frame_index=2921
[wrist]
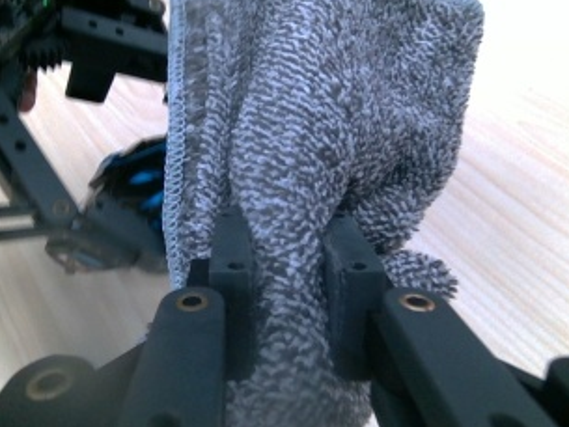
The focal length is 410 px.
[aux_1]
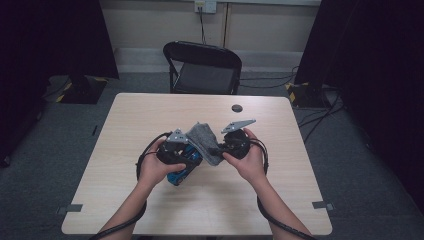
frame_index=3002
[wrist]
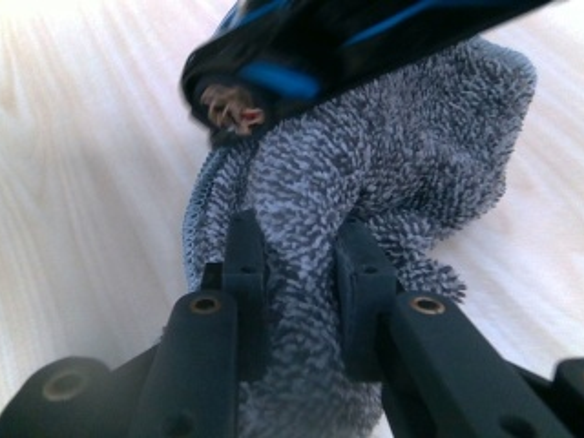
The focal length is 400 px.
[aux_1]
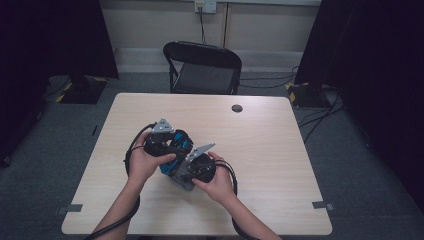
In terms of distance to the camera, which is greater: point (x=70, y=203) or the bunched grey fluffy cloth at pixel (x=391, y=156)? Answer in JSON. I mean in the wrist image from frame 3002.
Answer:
{"estimate": "point (x=70, y=203)"}
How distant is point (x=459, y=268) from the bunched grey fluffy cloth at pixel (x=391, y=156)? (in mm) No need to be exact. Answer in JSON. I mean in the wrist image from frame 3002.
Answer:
{"estimate_mm": 75}
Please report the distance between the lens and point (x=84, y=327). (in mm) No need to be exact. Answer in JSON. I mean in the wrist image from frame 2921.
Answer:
{"estimate_mm": 230}
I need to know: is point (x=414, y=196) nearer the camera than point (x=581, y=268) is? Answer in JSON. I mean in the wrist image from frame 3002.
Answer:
{"estimate": true}
